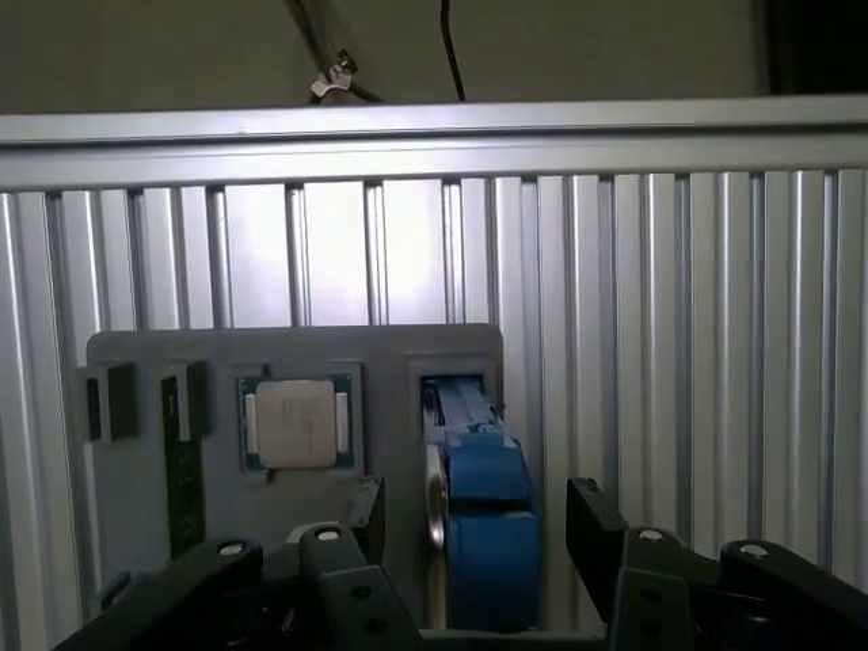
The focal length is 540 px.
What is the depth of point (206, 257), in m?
0.26
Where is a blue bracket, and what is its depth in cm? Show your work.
Location: (492, 528)
Opposite edges: (448, 507), (534, 497)
Size in pixels = √((534 − 448)² + (507 − 497)²) = 87 px
Real size ≈ 2.0 cm
Depth = focal length × real size / size in pixels = 540 × 2.0 / 87 = 12.4 cm
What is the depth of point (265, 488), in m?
0.26
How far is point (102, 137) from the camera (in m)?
0.25
